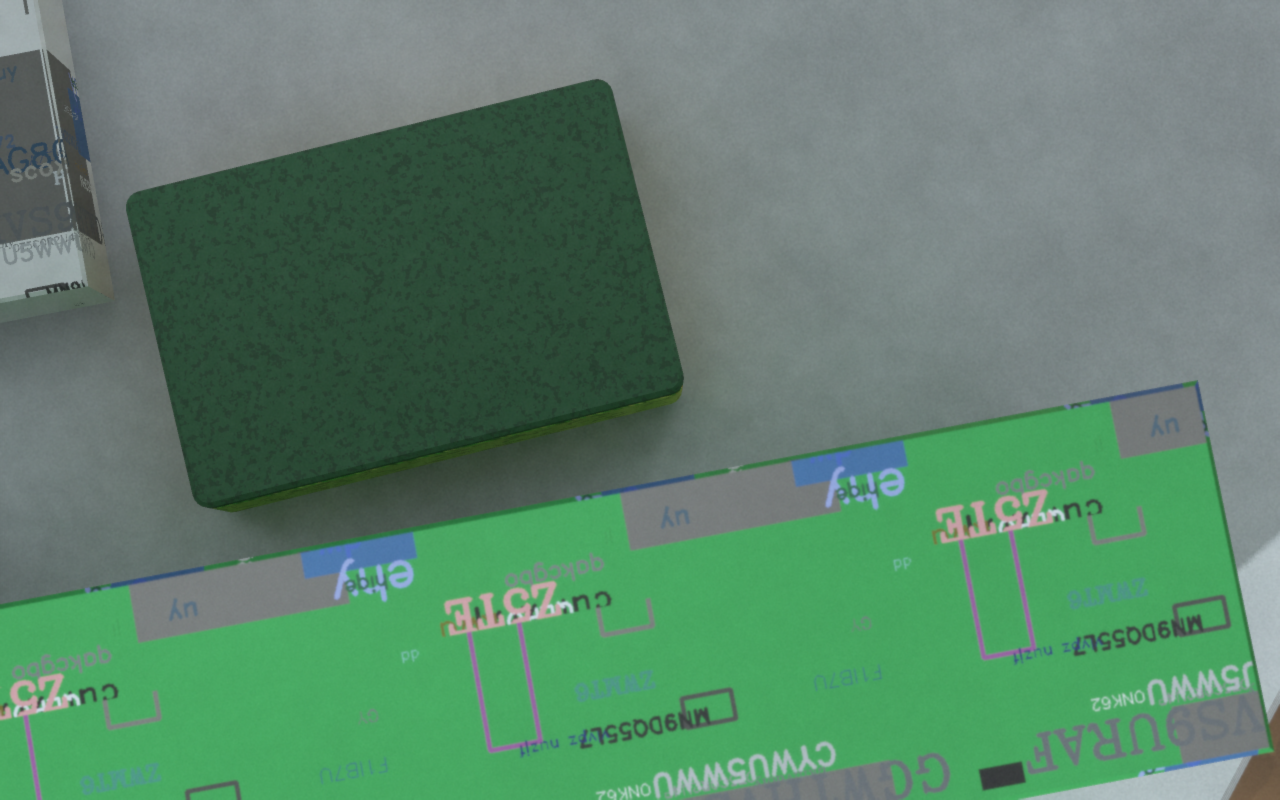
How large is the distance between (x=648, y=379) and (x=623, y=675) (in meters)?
0.143

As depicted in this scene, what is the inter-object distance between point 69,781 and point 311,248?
0.165 meters

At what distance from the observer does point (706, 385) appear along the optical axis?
530mm

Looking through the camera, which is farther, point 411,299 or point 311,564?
point 411,299

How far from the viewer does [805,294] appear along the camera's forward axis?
0.532 m

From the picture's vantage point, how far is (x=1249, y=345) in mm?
530

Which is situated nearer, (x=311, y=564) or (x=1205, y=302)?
(x=311, y=564)

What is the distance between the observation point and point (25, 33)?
1.673 ft

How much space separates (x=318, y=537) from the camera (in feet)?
1.733

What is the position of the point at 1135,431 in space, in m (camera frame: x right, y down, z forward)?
(0.074, 0.005, 0.366)

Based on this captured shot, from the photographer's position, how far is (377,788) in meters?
0.362

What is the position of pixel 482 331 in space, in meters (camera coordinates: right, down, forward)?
(-0.032, -0.014, 0.500)

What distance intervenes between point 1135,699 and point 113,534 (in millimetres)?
251

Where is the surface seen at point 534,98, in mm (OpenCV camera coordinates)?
(-22, -62, 504)

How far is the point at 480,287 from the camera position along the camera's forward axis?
0.501 metres

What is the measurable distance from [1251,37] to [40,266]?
0.265m

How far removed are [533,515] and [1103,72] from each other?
225mm

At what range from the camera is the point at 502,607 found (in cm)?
36.4

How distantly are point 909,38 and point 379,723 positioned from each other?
236 mm

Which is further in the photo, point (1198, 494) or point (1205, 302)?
point (1205, 302)

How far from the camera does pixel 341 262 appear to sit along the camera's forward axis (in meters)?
0.501
